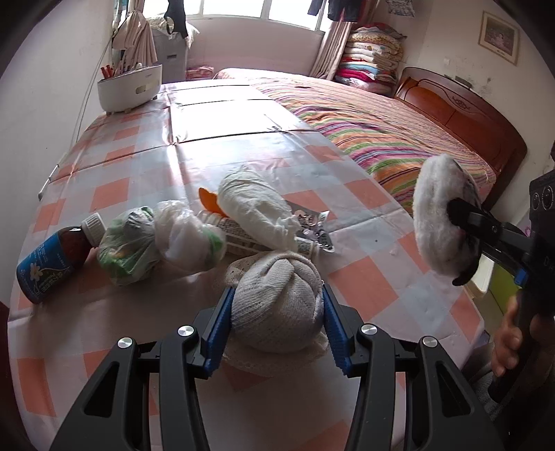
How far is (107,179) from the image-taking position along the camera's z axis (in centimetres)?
22.3

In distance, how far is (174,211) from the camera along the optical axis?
126mm

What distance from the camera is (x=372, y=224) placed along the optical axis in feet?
0.797

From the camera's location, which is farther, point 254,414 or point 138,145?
point 138,145

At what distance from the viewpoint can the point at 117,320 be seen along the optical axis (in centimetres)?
12.2

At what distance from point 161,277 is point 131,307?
3.7cm

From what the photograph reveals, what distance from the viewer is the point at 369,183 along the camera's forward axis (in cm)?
30.6

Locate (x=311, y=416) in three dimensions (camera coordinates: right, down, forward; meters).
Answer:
(0.023, 0.123, 0.105)

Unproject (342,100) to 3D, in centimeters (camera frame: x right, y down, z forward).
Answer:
(26.4, -55.2, 71.5)

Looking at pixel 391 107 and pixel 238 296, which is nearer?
pixel 238 296

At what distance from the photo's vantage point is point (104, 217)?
0.182m

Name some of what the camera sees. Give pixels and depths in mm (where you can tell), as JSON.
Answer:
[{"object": "crumpled paper wad", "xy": [256, 211], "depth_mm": 131}, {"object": "whitish plastic bag", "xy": [183, 239], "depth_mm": 116}, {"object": "long counter", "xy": [145, 194], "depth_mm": 216}, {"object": "knotted greenish plastic bag", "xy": [127, 246], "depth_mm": 122}, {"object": "blue label", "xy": [48, 263]}, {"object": "balled white knit cloth", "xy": [281, 305], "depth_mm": 96}]

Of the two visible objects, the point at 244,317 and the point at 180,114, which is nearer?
the point at 244,317

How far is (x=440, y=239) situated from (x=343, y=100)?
33.18 inches

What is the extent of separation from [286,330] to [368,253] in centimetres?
15.3

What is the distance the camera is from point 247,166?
11.05 inches

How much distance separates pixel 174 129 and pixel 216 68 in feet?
7.786

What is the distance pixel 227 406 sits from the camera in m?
0.103
